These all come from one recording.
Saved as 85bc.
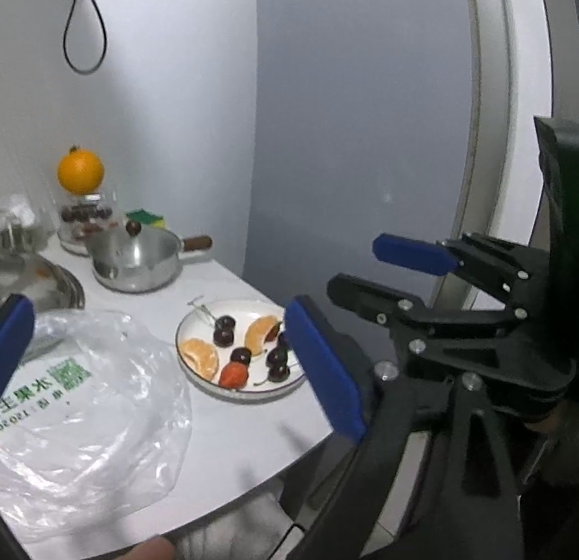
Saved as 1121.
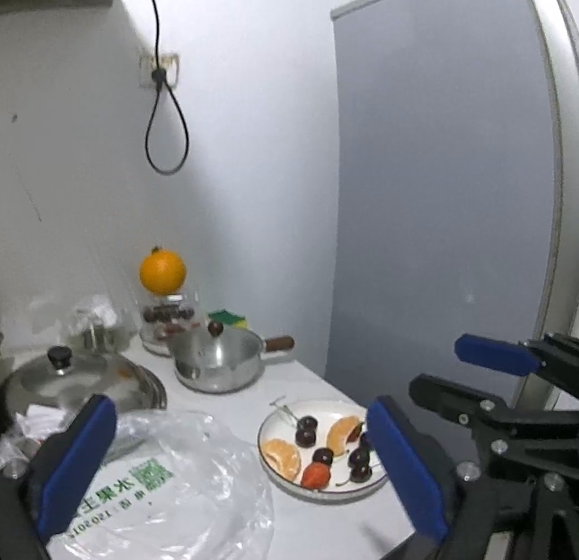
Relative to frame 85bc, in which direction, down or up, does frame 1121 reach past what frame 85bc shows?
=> up
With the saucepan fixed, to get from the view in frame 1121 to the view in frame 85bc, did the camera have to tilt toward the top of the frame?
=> no
